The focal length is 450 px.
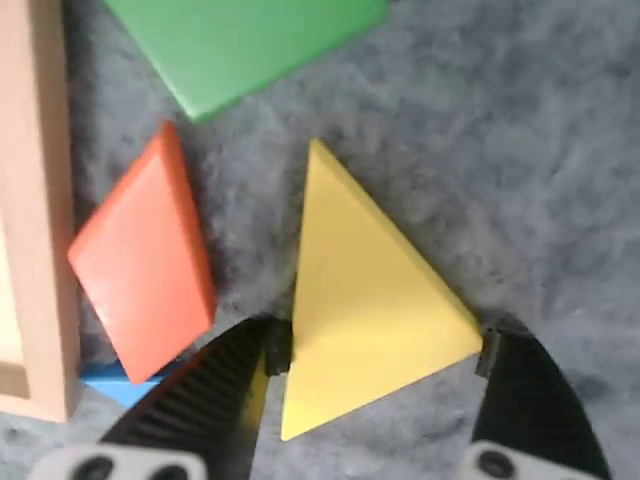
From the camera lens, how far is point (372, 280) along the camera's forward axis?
10.0cm

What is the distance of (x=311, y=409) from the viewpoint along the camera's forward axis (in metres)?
0.129

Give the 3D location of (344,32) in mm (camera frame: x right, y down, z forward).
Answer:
(4, -30, 68)

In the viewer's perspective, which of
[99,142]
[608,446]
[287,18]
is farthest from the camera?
[608,446]

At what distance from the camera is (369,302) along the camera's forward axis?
10.4 cm

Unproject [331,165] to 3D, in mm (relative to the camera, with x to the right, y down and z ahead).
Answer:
(3, -14, 89)

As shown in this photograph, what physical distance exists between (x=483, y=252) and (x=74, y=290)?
9.8 centimetres

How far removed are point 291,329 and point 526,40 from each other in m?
0.079

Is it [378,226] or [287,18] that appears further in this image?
[378,226]

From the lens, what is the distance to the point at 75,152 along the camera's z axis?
0.093m

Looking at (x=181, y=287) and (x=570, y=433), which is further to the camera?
(x=181, y=287)

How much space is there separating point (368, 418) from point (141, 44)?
12.4cm

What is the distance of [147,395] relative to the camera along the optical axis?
3.51 inches

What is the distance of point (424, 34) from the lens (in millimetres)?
76

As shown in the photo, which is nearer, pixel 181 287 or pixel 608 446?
pixel 181 287

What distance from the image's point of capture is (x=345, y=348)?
11.4 centimetres

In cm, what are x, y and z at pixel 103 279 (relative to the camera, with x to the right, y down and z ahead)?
(-4.7, 1.0, 10.0)

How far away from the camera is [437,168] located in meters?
0.091

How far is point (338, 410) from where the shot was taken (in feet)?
0.417

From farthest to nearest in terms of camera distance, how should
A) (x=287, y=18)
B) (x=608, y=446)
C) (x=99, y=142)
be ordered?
1. (x=608, y=446)
2. (x=99, y=142)
3. (x=287, y=18)

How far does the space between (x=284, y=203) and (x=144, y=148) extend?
30mm

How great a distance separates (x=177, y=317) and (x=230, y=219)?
0.028 metres

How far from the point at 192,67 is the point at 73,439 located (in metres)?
0.148
